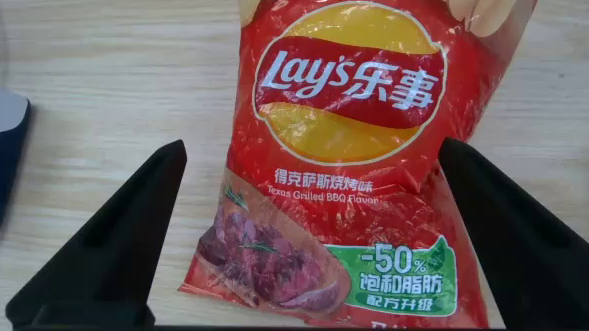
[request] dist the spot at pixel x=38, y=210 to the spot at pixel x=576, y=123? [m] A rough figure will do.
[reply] I'd say 0.38 metres.
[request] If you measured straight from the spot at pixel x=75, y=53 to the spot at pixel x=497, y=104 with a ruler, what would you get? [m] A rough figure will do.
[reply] Close to 0.33 metres.
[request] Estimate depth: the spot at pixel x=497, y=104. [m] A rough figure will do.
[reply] About 0.22 metres.
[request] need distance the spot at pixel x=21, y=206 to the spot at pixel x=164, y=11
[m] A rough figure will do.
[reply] That's roughly 0.19 metres.
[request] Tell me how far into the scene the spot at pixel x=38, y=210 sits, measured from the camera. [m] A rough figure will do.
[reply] 0.25 metres.
